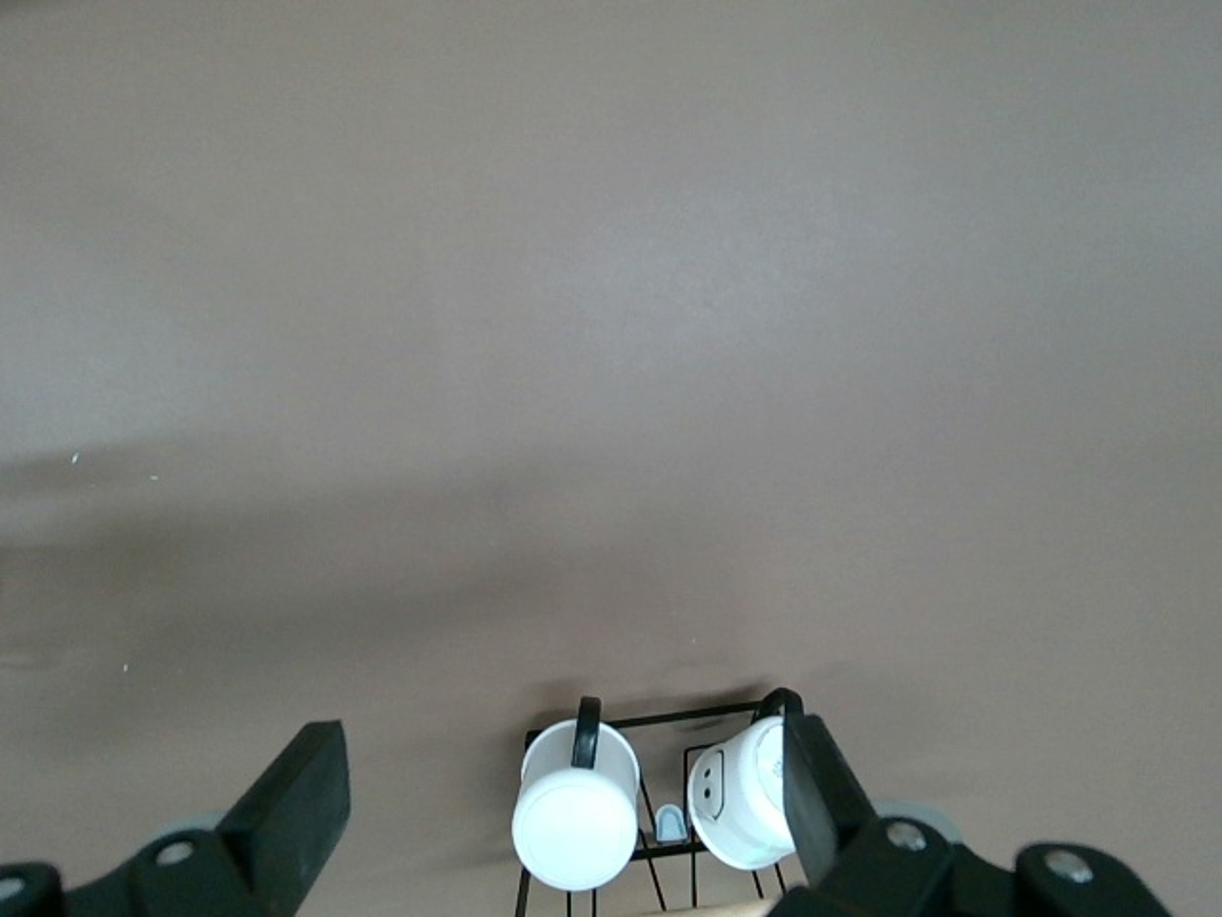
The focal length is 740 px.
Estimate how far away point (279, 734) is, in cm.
65.1
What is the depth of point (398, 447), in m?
0.62
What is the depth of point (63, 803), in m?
0.66
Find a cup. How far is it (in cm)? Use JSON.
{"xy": [575, 812], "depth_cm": 50.4}
